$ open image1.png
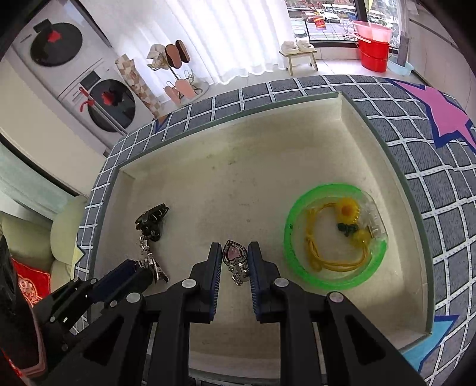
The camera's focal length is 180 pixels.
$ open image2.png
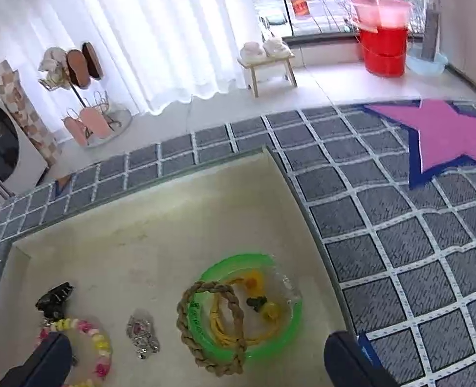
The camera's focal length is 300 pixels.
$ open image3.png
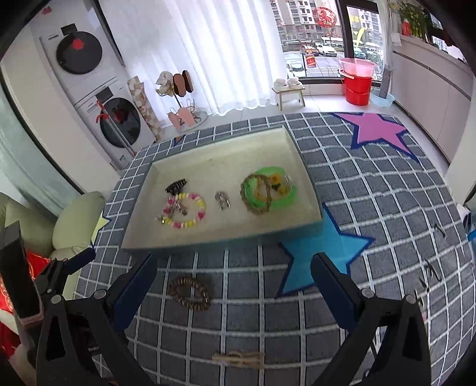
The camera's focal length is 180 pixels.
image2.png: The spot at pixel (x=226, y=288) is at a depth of 173 mm.
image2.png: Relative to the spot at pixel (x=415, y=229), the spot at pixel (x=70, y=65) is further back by 1108 mm.
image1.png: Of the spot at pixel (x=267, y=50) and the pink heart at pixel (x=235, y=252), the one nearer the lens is the pink heart at pixel (x=235, y=252).
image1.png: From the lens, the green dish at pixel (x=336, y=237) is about 110 mm away.
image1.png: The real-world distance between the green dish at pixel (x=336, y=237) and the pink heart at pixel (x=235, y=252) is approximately 73 mm.
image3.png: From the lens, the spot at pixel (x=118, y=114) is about 1271 mm away.
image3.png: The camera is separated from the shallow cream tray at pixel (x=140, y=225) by 296 mm.
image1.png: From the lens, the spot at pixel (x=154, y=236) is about 164 mm away.
